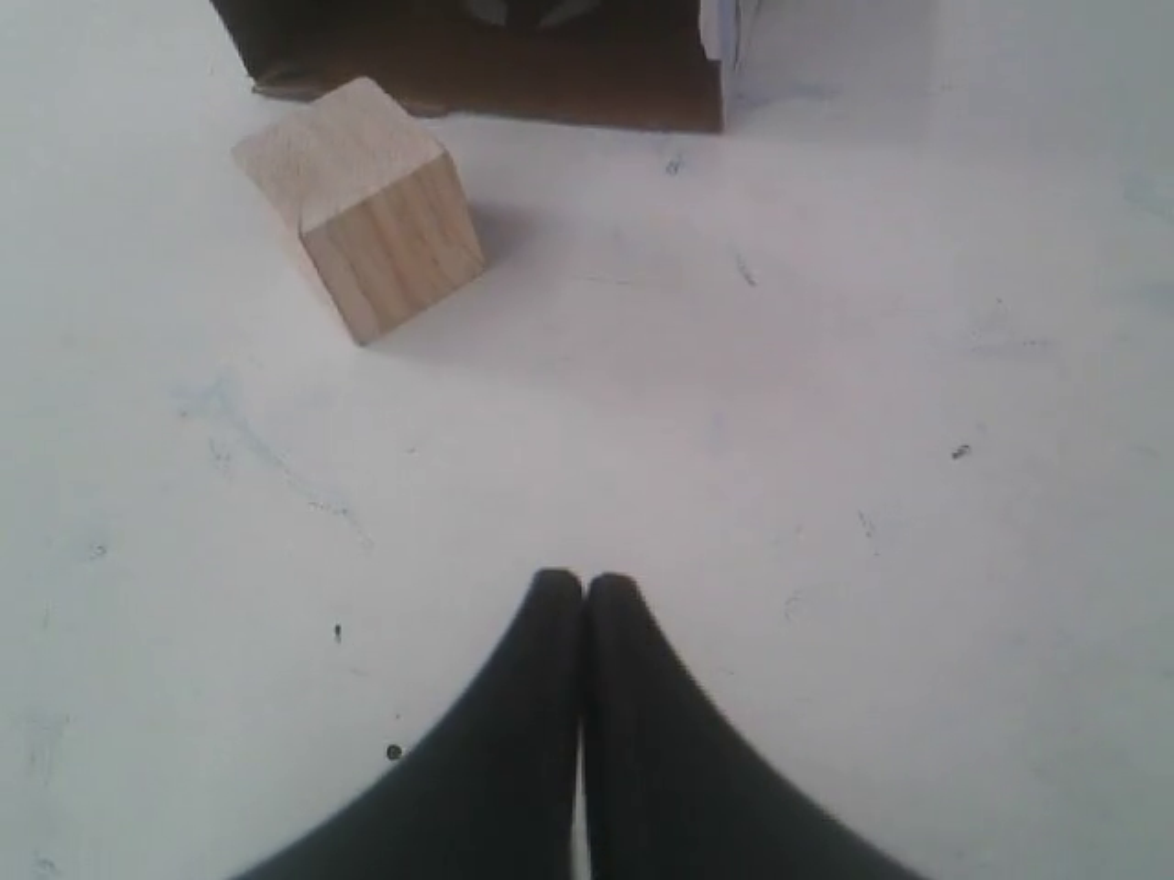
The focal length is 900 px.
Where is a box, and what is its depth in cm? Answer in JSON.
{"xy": [637, 63], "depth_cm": 42.0}
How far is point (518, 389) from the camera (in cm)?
32.9
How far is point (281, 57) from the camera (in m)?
0.441
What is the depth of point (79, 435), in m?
0.339
